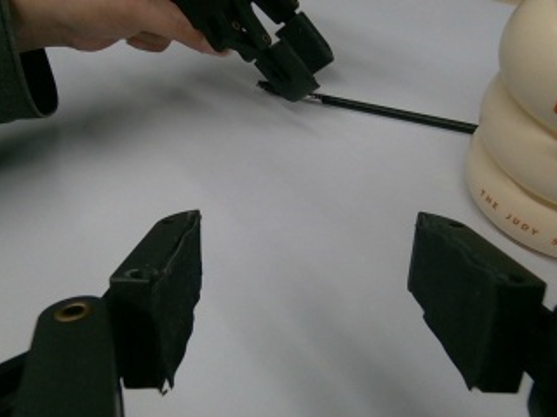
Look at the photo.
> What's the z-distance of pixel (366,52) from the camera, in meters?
0.315 meters
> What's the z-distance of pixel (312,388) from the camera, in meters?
0.162 meters
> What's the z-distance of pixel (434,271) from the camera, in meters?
0.090 meters
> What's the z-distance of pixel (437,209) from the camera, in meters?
0.208 meters
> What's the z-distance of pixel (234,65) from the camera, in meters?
0.338 meters
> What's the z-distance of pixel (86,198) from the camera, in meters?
0.262 meters
